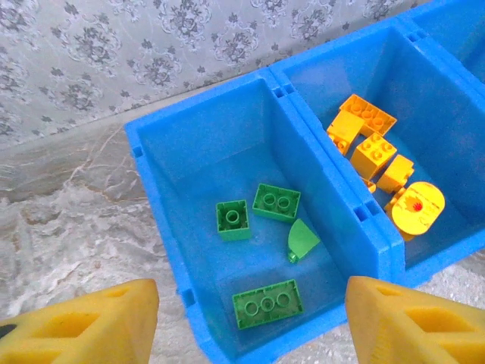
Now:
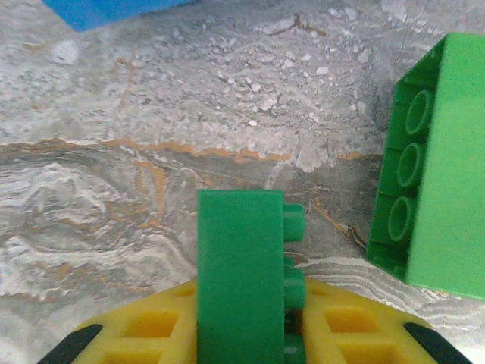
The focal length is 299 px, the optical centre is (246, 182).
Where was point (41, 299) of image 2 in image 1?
out of view
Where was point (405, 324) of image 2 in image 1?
on the gripper
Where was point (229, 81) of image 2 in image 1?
out of view
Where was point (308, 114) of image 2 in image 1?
out of view
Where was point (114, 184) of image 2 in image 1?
out of view
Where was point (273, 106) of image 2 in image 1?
out of view
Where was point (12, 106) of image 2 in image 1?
out of view
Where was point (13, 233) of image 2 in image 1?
out of view
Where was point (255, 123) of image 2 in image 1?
out of view
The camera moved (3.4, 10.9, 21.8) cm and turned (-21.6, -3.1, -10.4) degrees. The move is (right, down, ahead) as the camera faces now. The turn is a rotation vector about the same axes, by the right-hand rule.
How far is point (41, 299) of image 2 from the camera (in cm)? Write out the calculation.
Match in image 1: out of view, so can't triangulate
Depth by eye ~ 10.9 cm
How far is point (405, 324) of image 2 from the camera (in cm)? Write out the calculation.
Match in image 1: it moves with the camera, so can't triangulate
Depth by eye ~ 6.1 cm
